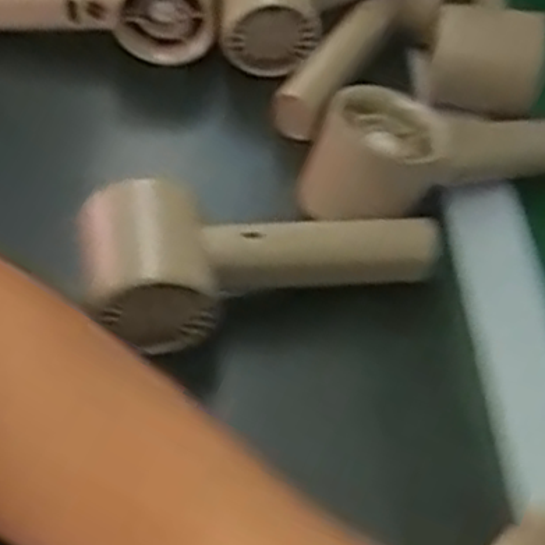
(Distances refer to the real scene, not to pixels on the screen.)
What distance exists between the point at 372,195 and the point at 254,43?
0.428ft

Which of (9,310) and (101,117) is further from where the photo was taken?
(101,117)

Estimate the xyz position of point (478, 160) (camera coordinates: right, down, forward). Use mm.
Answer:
(105, -57, 483)

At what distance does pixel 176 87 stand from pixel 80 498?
0.341 meters

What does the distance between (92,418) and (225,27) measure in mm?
324

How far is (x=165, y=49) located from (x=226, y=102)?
4.8 cm

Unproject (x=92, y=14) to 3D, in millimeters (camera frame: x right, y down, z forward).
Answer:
(-105, -150, 546)

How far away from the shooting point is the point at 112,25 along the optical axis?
549mm

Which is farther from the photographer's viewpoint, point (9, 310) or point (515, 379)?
point (515, 379)

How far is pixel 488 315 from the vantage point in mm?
462

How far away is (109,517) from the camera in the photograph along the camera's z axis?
0.258 metres

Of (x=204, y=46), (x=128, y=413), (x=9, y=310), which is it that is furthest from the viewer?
(x=204, y=46)

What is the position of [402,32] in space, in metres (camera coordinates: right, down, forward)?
(0.079, -0.147, 0.575)

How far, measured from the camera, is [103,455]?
261 millimetres

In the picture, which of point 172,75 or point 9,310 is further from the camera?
point 172,75

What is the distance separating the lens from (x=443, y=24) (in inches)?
21.22

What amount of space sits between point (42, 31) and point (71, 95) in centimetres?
4.2

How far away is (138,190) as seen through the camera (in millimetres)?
416

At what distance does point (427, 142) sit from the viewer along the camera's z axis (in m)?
0.457

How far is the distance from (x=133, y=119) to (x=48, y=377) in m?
0.300

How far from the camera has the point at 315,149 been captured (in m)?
0.451

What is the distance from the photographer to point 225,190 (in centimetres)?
55.5

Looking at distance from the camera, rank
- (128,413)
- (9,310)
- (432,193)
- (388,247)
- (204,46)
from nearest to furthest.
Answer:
(128,413)
(9,310)
(388,247)
(432,193)
(204,46)
